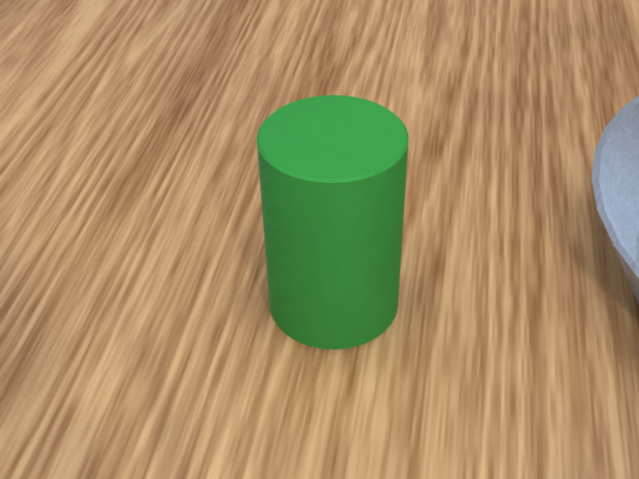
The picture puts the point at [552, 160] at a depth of 448 millimeters.
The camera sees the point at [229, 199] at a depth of 428 millimeters.
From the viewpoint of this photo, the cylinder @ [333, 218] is 305 millimeters away.
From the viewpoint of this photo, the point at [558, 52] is 532 millimeters away.
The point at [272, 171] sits 304 millimeters from the camera.
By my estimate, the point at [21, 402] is 335 millimeters from the camera.
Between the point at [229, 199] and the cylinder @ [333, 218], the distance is 133 millimeters.
